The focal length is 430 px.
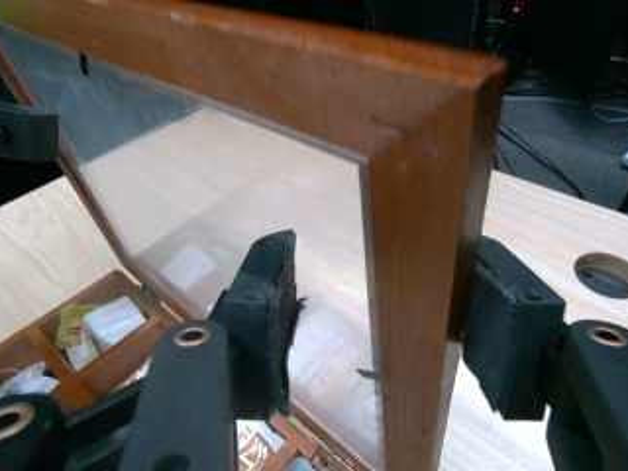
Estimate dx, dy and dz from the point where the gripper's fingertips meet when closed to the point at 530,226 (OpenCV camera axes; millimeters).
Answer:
(183, -14, 265)

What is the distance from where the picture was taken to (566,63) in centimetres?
158.1

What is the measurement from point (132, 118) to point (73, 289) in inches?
11.38

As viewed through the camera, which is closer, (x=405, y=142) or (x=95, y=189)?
(x=405, y=142)

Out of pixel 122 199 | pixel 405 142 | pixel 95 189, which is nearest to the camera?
pixel 405 142

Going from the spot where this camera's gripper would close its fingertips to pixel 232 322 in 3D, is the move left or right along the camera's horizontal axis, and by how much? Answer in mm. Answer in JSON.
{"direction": "left", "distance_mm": 28}

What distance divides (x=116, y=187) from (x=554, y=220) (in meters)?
0.36

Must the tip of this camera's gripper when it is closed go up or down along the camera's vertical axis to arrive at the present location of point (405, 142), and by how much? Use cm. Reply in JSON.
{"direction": "up", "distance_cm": 2.1}

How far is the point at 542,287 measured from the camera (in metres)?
0.07

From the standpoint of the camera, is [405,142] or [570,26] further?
[570,26]

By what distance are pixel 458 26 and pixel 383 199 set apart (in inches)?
63.67

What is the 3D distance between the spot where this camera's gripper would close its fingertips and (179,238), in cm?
12.0

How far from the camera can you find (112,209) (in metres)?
0.26

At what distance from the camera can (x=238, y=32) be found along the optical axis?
7.9cm

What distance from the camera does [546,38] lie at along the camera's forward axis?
1.70m

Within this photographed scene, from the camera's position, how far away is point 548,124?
1.65 metres

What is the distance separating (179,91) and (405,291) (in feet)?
0.23

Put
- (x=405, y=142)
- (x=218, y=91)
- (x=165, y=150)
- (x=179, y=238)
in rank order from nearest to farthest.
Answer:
1. (x=405, y=142)
2. (x=218, y=91)
3. (x=165, y=150)
4. (x=179, y=238)

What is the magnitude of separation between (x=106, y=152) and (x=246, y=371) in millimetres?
162

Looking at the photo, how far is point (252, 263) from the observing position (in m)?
0.08

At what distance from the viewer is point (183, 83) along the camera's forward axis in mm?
91

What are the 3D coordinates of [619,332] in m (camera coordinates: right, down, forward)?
(0.048, 0.015, 0.064)

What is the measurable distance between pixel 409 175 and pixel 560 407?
44mm

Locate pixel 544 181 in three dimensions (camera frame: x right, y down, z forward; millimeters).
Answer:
(773, -181, 1386)

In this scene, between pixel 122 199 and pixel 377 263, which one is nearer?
pixel 377 263

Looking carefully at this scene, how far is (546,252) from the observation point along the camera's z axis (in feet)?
1.16

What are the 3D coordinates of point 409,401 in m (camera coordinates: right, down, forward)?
(0.027, 0.046, 0.118)
